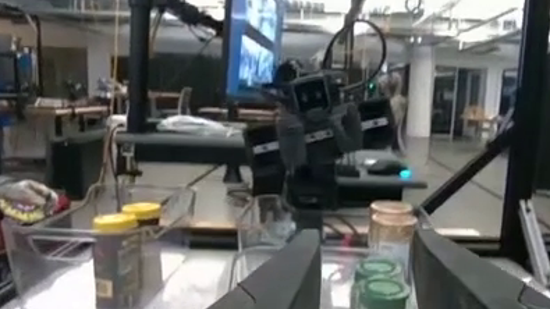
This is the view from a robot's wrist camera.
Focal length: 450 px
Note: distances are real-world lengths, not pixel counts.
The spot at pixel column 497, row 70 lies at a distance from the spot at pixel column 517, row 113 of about 445.3 cm.
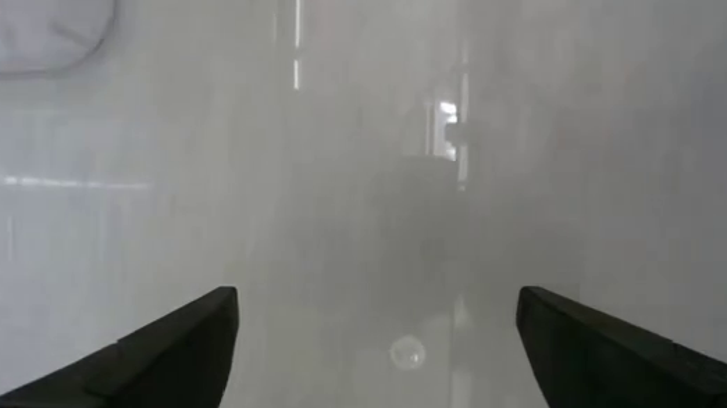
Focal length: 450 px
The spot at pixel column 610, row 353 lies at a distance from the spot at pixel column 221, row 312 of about 7.2 cm.
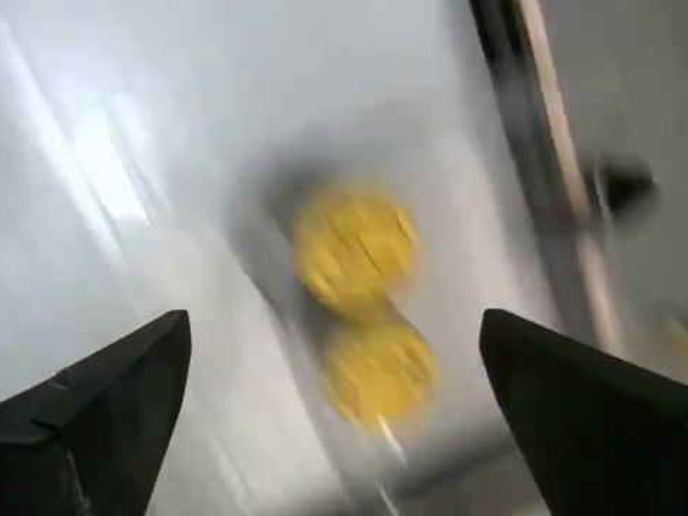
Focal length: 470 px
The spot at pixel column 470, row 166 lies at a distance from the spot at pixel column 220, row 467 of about 26.6 cm.
